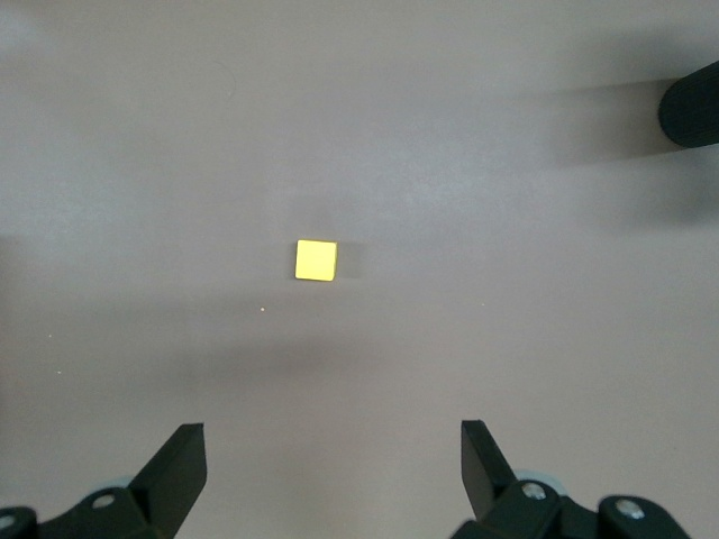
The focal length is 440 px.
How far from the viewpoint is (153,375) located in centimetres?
62.8

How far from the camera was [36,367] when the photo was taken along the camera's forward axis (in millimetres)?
629

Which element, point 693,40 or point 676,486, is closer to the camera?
point 693,40

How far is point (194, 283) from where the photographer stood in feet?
2.016

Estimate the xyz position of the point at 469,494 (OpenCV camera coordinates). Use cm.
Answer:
(3.4, 7.2, 13.9)

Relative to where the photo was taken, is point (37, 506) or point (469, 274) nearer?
point (469, 274)

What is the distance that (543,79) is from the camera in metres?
0.581

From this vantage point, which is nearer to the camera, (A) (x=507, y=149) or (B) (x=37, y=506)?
(A) (x=507, y=149)

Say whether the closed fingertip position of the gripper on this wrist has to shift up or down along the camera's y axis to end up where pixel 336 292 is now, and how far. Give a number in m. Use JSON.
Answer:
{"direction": "up", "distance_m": 0.030}

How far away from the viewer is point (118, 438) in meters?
0.638

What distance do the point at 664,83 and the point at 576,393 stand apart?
44.3 centimetres

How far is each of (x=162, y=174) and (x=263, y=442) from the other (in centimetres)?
41.0

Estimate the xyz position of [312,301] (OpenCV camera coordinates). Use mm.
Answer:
(-70, 43, 615)

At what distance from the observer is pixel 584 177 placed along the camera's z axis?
0.594 metres

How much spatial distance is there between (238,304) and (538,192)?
447mm

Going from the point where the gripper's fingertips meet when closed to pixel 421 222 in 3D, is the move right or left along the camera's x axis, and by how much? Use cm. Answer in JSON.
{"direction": "right", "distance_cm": 9.3}

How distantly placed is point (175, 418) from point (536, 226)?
23.08 inches

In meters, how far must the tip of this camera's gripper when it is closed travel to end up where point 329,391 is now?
0.479

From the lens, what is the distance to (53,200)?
605mm

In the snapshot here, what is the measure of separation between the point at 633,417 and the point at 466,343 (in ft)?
0.881

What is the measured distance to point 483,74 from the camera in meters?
0.582

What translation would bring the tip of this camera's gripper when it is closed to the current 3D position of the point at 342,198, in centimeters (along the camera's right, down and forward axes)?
(-1.7, -16.0, 43.7)

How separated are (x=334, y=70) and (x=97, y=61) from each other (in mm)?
323

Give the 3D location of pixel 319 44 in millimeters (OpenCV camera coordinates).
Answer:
(-57, -305, 580)

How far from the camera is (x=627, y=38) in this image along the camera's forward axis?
1.885ft
